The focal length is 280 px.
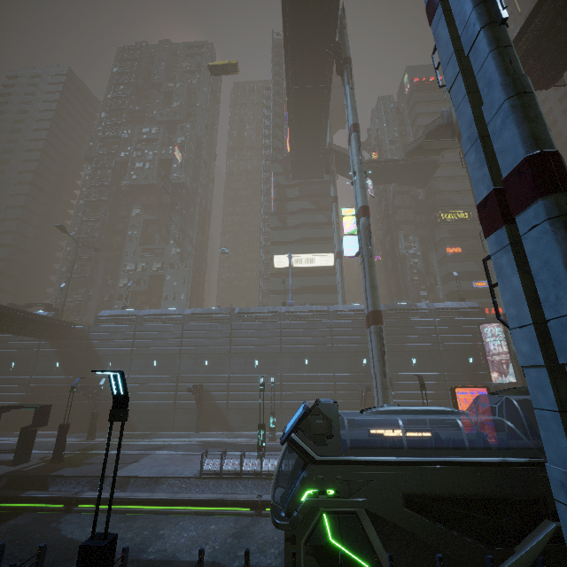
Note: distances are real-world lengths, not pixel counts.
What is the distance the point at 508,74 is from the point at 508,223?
3.79m

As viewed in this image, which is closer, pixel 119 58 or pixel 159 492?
pixel 159 492

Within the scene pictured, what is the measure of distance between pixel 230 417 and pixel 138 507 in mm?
16828

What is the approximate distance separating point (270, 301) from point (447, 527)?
4003 cm

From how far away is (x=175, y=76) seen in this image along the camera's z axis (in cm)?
6956

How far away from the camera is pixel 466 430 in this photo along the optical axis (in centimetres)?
2948

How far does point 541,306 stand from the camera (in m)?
6.54

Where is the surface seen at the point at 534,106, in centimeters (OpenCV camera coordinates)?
(598, -421, 675)

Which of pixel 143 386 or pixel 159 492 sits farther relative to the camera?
pixel 143 386

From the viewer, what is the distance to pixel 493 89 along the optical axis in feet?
24.8

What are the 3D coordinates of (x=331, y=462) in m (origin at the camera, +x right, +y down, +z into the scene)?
(1.40, 5.18, 8.23)

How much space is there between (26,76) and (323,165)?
8319 centimetres

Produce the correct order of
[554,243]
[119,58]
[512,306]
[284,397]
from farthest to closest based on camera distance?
1. [119,58]
2. [284,397]
3. [512,306]
4. [554,243]

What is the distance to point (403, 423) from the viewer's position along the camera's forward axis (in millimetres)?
10602

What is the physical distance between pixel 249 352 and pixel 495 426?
23.1 meters

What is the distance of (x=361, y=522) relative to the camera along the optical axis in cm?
802

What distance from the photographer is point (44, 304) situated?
40.2 meters

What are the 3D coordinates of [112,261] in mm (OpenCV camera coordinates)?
(-32823, -4156, 54281)

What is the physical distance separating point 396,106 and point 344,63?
125 ft

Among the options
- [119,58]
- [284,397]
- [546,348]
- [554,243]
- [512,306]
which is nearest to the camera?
[554,243]

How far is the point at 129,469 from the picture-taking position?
18.3 metres

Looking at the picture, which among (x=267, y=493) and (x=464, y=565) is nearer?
(x=464, y=565)

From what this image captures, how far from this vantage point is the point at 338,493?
314 inches
